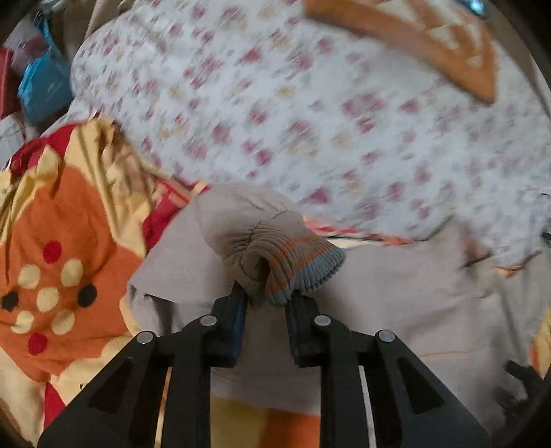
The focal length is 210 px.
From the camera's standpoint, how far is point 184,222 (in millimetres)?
169

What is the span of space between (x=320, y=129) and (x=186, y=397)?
294 mm

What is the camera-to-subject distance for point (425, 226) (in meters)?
0.268

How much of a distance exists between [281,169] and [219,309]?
0.225 meters

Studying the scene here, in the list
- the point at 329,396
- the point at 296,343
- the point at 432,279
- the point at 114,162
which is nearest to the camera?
the point at 329,396

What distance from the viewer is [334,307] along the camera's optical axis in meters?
0.153

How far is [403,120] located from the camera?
23.7cm

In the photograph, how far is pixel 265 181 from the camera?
28.5 centimetres

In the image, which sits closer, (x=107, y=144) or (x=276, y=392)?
(x=276, y=392)

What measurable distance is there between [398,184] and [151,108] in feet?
1.294

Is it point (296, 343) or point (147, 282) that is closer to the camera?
point (296, 343)

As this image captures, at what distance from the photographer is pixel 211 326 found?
7.1 centimetres

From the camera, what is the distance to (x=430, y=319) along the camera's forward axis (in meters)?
0.176

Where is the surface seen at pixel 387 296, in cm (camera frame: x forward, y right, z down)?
(19.6, 13.3, 7.7)

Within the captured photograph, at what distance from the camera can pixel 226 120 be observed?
267 millimetres

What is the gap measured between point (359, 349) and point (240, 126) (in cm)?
28.1

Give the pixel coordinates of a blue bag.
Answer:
[41,86]

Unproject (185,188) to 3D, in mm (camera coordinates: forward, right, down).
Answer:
(291, -116, -54)
